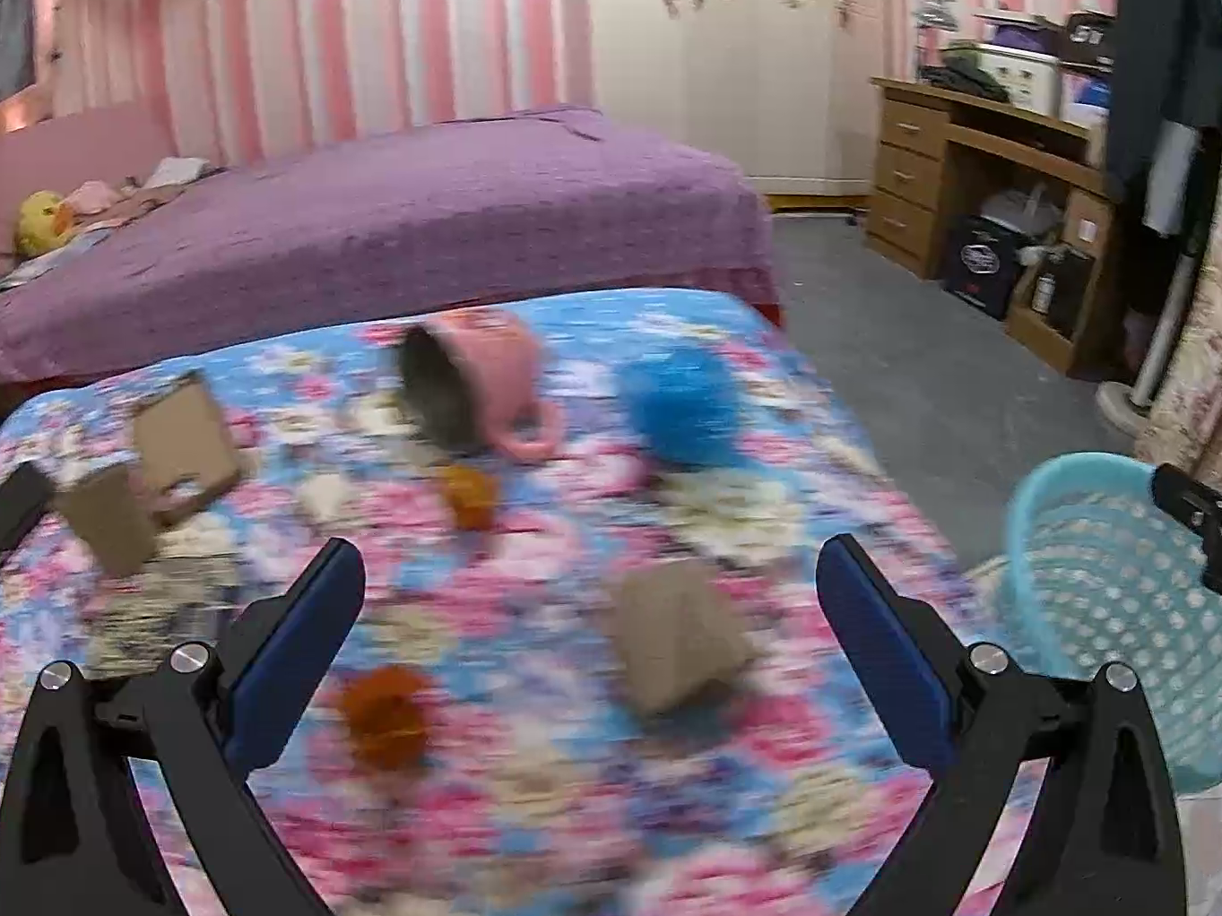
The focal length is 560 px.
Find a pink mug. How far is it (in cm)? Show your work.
Pixel: (470, 366)
Edge pixels: (451, 311), (497, 449)
Span in the image = √((497 - 451)² + (449 - 311)²) = 145 px
True span ≈ 7.7 cm
Distance = focal length · true span / span in the image = 560 · 7.7 / 145 = 29.7 cm
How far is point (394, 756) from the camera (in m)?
0.151
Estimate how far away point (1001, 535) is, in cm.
79.0
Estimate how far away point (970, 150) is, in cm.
151.3
